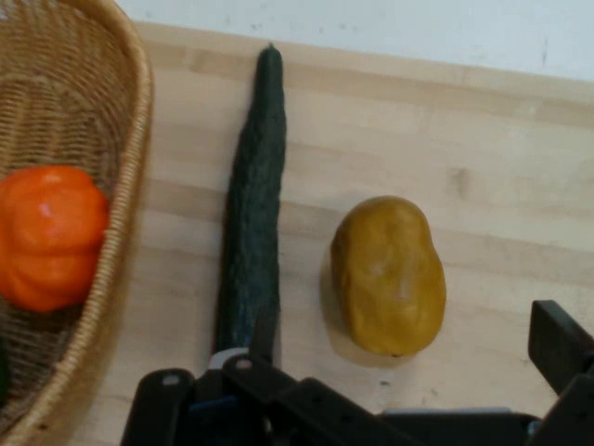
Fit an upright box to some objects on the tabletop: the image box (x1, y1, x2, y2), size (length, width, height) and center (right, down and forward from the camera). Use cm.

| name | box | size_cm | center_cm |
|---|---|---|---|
| yellow potato | [331, 196, 446, 355] | [8.5, 5.6, 5.1] | [4.9, 3.4, 32.0] |
| green cucumber | [215, 45, 287, 351] | [22.1, 3.4, 3.7] | [-2.4, -2.6, 36.1] |

